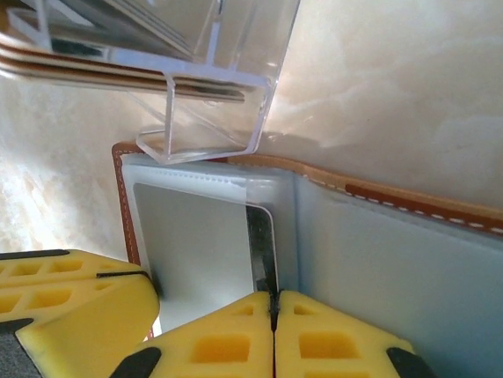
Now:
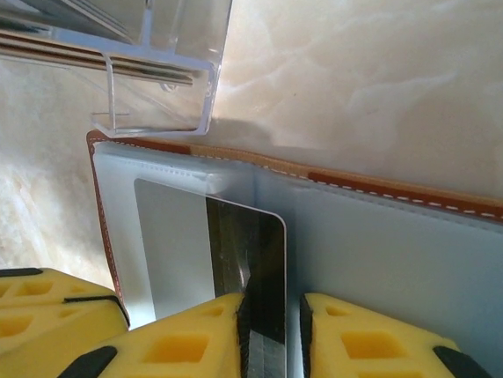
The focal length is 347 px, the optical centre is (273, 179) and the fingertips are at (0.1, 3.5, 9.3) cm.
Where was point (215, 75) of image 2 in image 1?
[270, 91]
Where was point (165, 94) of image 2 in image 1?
[209, 108]
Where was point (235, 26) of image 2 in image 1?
[299, 39]
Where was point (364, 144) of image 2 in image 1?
[450, 181]
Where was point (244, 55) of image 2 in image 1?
[308, 71]
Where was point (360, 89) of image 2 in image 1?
[451, 120]
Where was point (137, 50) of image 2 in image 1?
[201, 69]
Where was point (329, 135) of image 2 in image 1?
[408, 166]
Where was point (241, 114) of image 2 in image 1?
[299, 134]
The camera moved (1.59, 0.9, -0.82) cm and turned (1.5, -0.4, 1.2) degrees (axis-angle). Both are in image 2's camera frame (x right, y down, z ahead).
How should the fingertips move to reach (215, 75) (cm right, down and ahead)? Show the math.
Same point in image 1: (270, 91)
Lens distortion: small
Without the rotation = (270, 91) rotated by (-1.5, 0.4, -1.2) degrees = (271, 101)
Parallax in x = 271 - 215 = 56 px
Pixels from centre = 271 - 273 = -2 px
Depth = (focal length * move right - pixels from centre * move ahead) / parallax = (347 * 1.59 - (-2) * (-0.82)) / 56 = (551.73 - 1.64) / 56 = 550.09 / 56 = 9.8 cm
Right of the camera = (x - centre x) * depth / focal length = (215 - 273) * 9.8 / 347 = -1.6 cm
Down from the camera = (y - centre y) * depth / focal length = (75 - 179) * 9.8 / 347 = -2.9 cm
Offset = (right, down, depth) - fingertips = (-1.6, -2.9, 9.8) - (0.1, 3.5, 9.3) = (-1.7, -6.4, 0.5) cm
Between the fingers? no
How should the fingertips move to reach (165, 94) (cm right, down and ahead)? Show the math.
Same point in image 1: (209, 108)
Lens distortion: small
Without the rotation = (209, 108) rotated by (-1.5, 0.4, -1.2) degrees = (210, 119)
Parallax in x = 210 - 165 = 45 px
Pixels from centre = 210 - 273 = -63 px
Depth = (focal length * move right - pixels from centre * move ahead) / parallax = (347 * 1.59 - (-63) * (-0.82)) / 45 = (551.73 - 51.66) / 45 = 500.07 / 45 = 11.1 cm
Right of the camera = (x - centre x) * depth / focal length = (165 - 273) * 11.1 / 347 = -3.5 cm
Down from the camera = (y - centre y) * depth / focal length = (94 - 179) * 11.1 / 347 = -2.7 cm
Offset = (right, down, depth) - fingertips = (-3.5, -2.7, 11.1) - (0.1, 3.5, 9.3) = (-3.6, -6.2, 1.8) cm
Between the fingers? no
